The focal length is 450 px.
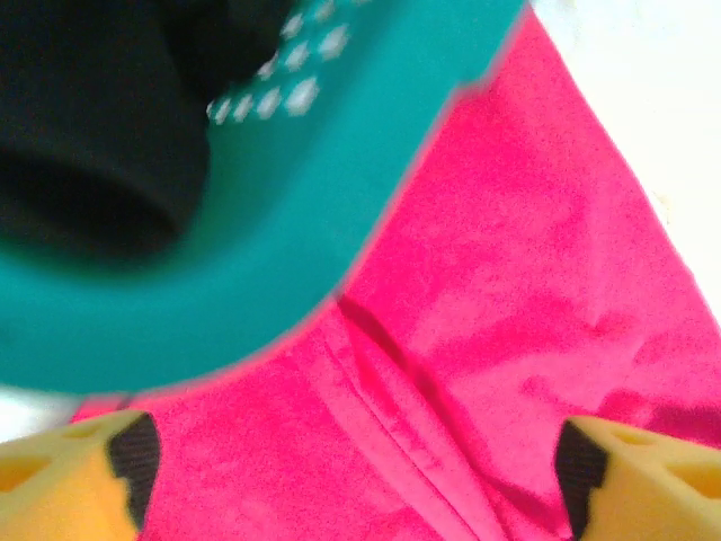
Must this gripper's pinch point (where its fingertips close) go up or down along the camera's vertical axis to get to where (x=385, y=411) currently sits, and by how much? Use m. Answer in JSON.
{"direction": "down", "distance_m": 0.025}

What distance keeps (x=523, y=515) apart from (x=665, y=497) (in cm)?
19.4

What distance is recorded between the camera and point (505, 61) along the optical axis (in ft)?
0.610

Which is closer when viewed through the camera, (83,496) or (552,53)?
(83,496)

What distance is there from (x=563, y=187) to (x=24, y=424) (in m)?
0.232

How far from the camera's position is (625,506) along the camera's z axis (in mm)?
73

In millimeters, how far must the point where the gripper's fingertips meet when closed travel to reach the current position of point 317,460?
98

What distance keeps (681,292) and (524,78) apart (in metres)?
0.162

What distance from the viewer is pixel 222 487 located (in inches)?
6.60

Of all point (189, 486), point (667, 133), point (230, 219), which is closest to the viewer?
point (230, 219)

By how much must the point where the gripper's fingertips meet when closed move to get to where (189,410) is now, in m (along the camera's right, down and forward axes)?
(-0.060, 0.015, 0.065)

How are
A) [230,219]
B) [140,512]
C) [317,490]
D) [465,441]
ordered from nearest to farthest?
[230,219]
[140,512]
[317,490]
[465,441]

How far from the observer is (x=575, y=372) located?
0.230 meters

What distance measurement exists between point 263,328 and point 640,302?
25.1cm

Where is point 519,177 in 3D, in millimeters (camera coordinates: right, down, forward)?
(74, -43, 197)

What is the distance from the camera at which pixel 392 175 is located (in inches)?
2.38

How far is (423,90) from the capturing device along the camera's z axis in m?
0.061

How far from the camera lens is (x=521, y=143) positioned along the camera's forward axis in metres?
0.195

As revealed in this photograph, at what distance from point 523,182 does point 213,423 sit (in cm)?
16.4

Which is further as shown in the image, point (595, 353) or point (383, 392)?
point (595, 353)

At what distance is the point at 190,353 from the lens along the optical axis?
0.054 metres

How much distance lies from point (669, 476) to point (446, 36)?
0.240 feet

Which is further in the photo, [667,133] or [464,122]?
[667,133]

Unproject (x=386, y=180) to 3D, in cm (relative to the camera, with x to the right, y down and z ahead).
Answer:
(0.5, -1.3, 6.0)

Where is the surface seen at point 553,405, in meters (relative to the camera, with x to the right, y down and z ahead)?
(0.104, 0.068, 0.227)

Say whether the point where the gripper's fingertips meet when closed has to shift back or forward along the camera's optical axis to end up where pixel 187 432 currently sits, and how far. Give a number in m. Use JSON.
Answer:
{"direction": "forward", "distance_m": 0.066}

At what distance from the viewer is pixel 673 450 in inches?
2.92
